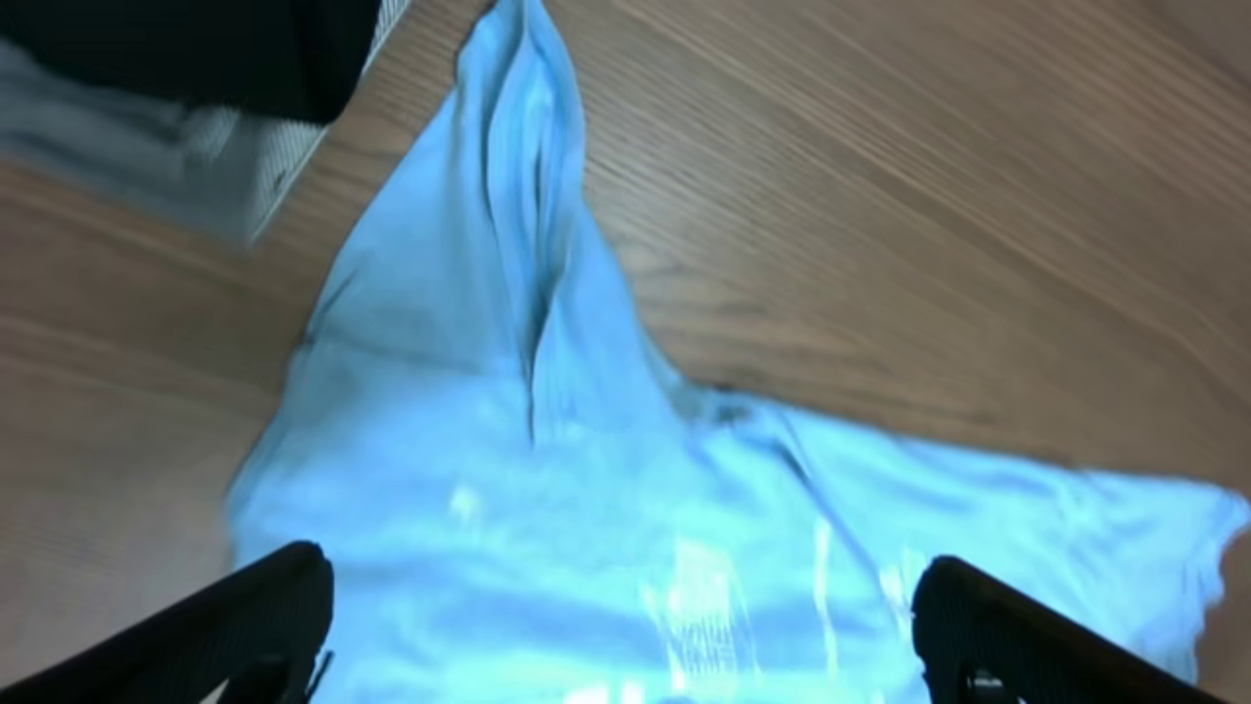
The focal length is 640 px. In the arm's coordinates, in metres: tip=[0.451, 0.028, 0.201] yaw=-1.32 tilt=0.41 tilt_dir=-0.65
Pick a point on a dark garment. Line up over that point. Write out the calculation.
Dark garment: at (262, 57)
Spot straight below the gripper: (479, 339)
Error right in the image ≈ -0.065 m
Error up in the image ≈ 0.098 m
Image right, in the arm's axes = (cos(yaw), sin(yaw)) = (cos(-1.32), sin(-1.32)) = (0.248, -0.969)
Image up, in the arm's axes = (-sin(yaw), cos(yaw)) = (0.969, 0.248)
Move = error right × image right + error up × image up = -0.065 × (0.248, -0.969) + 0.098 × (0.969, 0.248) = (0.079, 0.087) m
New position = tip + move = (0.451, 0.028) + (0.079, 0.087) = (0.530, 0.115) m
Distance to move = √(0.079² + 0.087²) = 0.118 m
Lined up to begin with (within 0.02 m)? 0.118 ≥ 0.02, so no
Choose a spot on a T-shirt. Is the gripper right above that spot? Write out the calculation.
T-shirt: at (614, 534)
Spot straight below the gripper: (479, 339)
Error right in the image ≈ 0.064 m
Error up in the image ≈ -0.107 m
Image right, in the arm's axes = (cos(yaw), sin(yaw)) = (cos(-1.32), sin(-1.32)) = (0.248, -0.969)
Image up, in the arm's axes = (-sin(yaw), cos(yaw)) = (0.969, 0.248)
Move = error right × image right + error up × image up = 0.064 × (0.248, -0.969) + (-0.107) × (0.969, 0.248) = (-0.088, -0.089) m
New position = tip + move = (0.451, 0.028) + (-0.088, -0.089) = (0.363, -0.061) m
Distance to move = √((-0.088)² + (-0.089)²) = 0.125 m
Lined up (within 0.02 m)? 0.125 ≥ 0.02, so no
